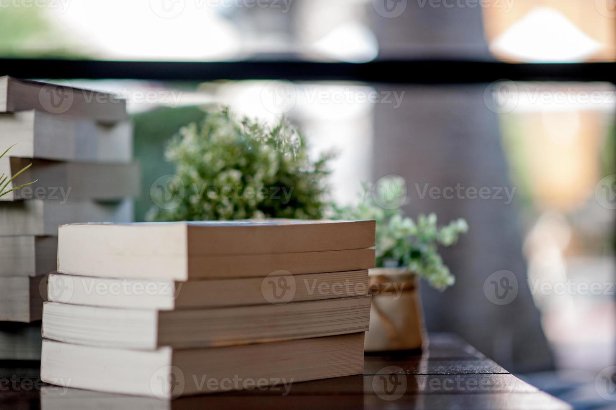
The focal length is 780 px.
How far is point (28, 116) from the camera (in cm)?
60.7
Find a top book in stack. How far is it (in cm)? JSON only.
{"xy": [213, 249], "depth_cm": 51.4}
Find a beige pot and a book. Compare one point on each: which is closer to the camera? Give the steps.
Beige pot: pixel (394, 311), depth ≈ 66.9 cm
Book: pixel (203, 325), depth ≈ 51.2 cm
Compare the depths: 51.2 < 66.9
Answer: book
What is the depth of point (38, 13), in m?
1.032
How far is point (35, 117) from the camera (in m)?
0.606
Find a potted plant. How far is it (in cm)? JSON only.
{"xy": [242, 172], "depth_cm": 73.6}
